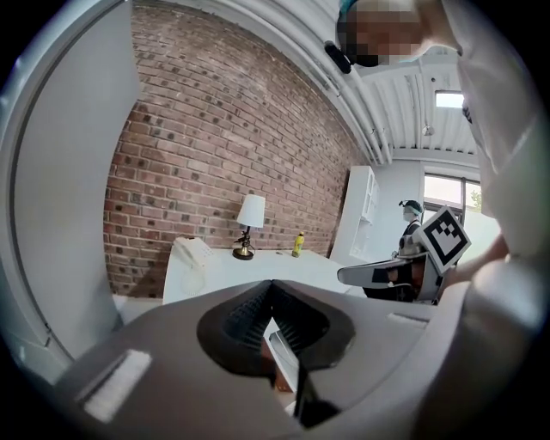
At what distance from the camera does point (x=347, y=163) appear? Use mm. 1635mm
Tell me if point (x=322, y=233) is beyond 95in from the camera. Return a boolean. false
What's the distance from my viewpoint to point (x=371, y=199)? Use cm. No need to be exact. 171cm
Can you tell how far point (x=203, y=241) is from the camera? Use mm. 659mm
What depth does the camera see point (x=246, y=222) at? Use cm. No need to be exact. 69cm
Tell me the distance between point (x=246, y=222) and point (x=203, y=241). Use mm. 265mm
